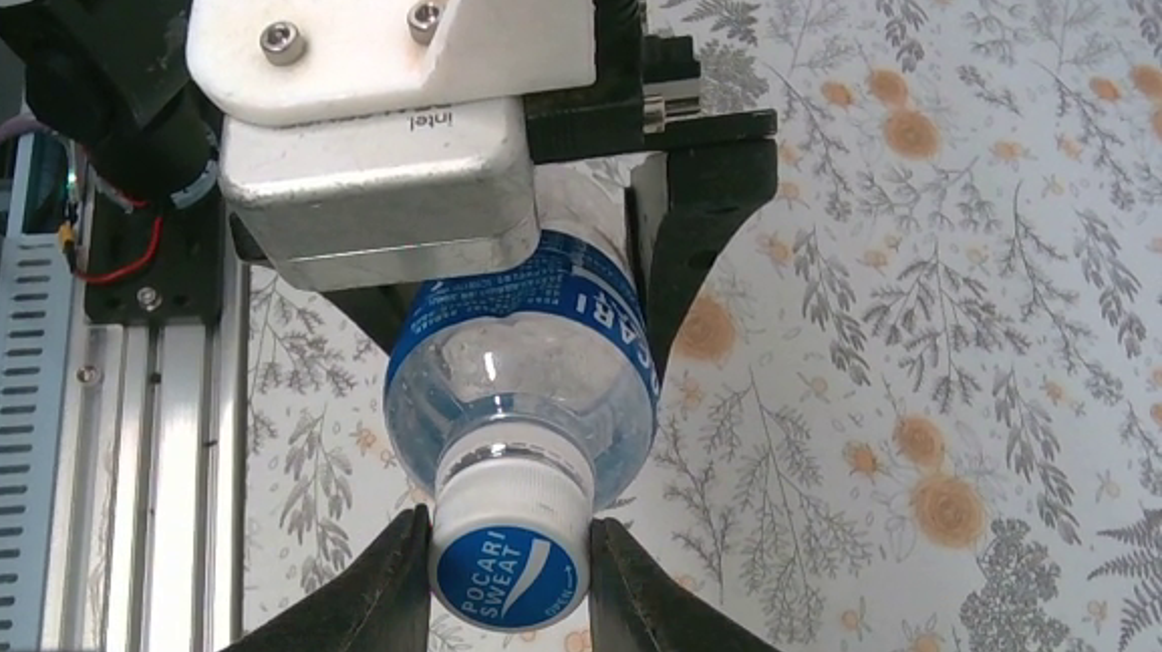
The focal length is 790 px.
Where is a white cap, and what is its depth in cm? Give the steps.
Position in the image: (514, 483)
Opposite edges: (506, 631), (515, 424)
Span in pixels = √((515 - 506)² + (631 - 424)²) = 207 px
True span ≈ 3.8 cm
Distance = focal length · true span / span in pixels = 790 · 3.8 / 207 = 14.5 cm
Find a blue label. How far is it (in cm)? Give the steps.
Position in the image: (506, 576)
Opposite edges: (437, 570), (577, 585)
Span in pixels = √((577 - 437)² + (585 - 570)²) = 141 px
True span ≈ 2.4 cm
Distance = focal length · true span / span in pixels = 790 · 2.4 / 141 = 13.4 cm
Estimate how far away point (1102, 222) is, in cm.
51.9
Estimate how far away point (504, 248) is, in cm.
11.6
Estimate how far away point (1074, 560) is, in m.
0.43
